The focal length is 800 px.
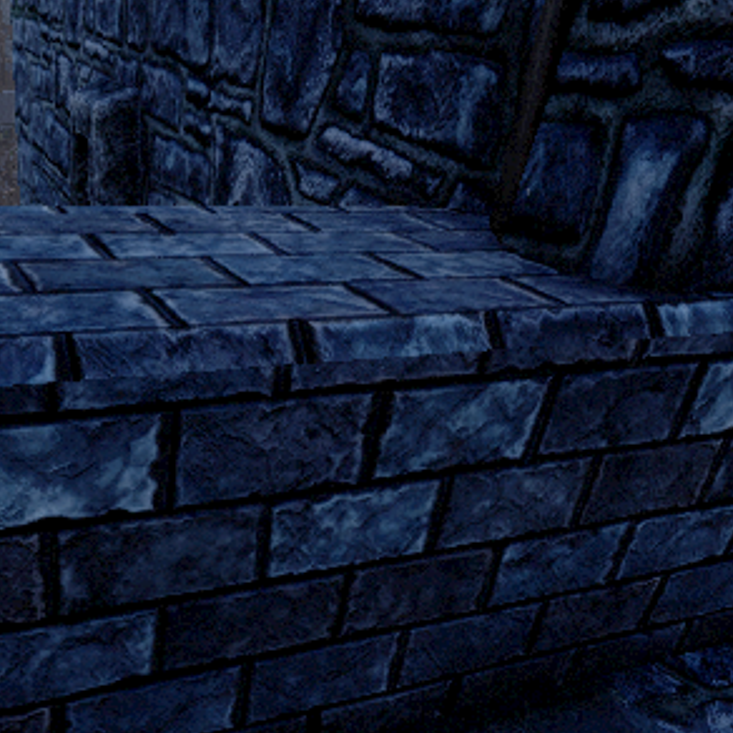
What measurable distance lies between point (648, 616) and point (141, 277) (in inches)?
61.0

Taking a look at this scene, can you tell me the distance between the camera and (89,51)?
582 centimetres

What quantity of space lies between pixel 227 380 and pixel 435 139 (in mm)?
1629

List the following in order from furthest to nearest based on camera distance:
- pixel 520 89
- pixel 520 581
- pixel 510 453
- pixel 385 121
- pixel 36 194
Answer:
pixel 36 194, pixel 385 121, pixel 520 89, pixel 520 581, pixel 510 453

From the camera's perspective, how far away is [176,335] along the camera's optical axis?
1221 millimetres

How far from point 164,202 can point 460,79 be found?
2.57m

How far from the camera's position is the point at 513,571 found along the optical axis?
1801mm

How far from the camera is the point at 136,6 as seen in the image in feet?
16.1

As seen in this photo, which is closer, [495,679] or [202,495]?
[202,495]

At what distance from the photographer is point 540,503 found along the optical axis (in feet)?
5.75

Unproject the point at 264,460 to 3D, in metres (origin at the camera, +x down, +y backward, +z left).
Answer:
(0.16, -1.34, 0.17)

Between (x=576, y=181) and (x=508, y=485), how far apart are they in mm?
684

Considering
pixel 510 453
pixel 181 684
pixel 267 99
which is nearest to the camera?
pixel 181 684

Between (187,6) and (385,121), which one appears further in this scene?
(187,6)

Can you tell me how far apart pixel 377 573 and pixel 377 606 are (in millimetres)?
88

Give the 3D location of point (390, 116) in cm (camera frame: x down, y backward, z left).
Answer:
(-76, -287, -4)

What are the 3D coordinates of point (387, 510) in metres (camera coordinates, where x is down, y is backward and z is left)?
(0.28, -1.53, -0.04)

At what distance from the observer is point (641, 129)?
1.82 metres

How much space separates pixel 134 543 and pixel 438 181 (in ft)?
5.66

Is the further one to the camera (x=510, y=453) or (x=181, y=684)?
(x=510, y=453)

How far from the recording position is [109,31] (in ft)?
17.7

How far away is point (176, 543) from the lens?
4.27 ft

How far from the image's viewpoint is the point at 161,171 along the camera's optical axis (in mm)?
4735
